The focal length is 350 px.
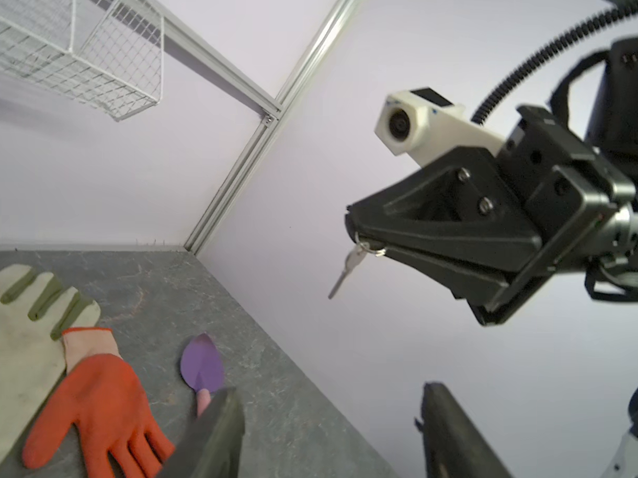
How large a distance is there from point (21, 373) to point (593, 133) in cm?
54.5

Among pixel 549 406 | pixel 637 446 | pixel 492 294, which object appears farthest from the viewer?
pixel 549 406

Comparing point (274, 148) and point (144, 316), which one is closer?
point (144, 316)

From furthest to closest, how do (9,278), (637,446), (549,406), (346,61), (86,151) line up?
(346,61)
(549,406)
(86,151)
(9,278)
(637,446)

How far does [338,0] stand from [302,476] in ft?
2.915

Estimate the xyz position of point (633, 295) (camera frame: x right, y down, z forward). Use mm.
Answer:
(227, 38, 253)

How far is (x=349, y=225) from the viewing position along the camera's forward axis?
0.529 ft

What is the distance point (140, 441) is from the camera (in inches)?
15.83

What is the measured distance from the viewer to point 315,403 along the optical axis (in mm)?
696

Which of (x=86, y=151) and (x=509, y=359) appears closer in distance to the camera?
(x=86, y=151)

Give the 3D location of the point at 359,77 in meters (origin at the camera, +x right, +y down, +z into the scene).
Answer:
(0.097, -0.360, 0.801)

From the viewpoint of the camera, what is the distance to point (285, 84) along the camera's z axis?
82.7 centimetres

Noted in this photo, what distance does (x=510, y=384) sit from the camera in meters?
0.687

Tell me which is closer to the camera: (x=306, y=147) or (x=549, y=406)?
(x=549, y=406)

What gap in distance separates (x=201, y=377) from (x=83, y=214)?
0.342 m

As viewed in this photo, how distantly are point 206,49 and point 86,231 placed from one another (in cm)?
37.6

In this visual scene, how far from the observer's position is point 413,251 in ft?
0.526

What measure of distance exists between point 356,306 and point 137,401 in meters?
0.455

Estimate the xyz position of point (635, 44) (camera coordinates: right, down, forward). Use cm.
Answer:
(16.7, -9.6, 17.4)

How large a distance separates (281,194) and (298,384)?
0.394 meters

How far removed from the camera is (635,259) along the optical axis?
0.601ft

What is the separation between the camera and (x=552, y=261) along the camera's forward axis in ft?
0.517

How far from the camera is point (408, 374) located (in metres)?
0.740
